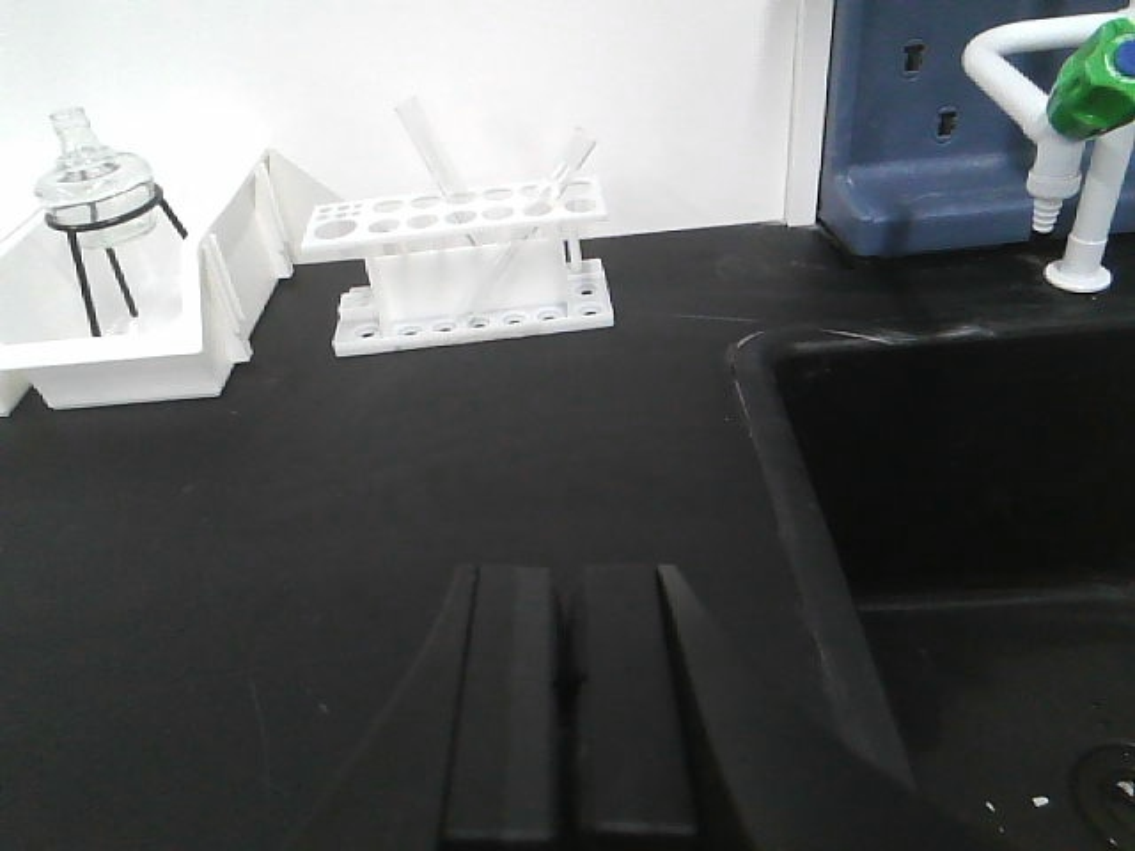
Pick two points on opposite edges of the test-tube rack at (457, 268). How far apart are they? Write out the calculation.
Physical size ≈ 11.0 cm
Opposite edges: (450, 195), (465, 341)
Size in the image = √((465 - 450)² + (341 - 195)²) = 147 px
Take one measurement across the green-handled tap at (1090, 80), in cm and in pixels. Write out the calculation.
Physical size ≈ 4.6 cm
Opposite edges: (1090, 38), (1090, 137)
Size in the image = 137 - 38 = 99 px
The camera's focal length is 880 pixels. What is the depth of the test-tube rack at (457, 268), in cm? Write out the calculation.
Distance = focal length · physical size / size in the image = 880 · 11.0 / 147 = 65.9 cm
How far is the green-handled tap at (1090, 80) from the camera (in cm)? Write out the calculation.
Distance = focal length · physical size / size in the image = 880 · 4.6 / 99 = 40.9 cm
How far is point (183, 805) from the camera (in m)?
0.392
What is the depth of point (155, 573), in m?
0.511
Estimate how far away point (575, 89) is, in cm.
72.8
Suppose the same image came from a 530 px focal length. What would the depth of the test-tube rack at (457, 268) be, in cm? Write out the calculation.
Distance = focal length · physical size / size in the image = 530 · 11.0 / 147 = 39.7 cm
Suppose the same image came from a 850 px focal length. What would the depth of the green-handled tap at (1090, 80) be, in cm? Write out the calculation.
Distance = focal length · physical size / size in the image = 850 · 4.6 / 99 = 39.5 cm
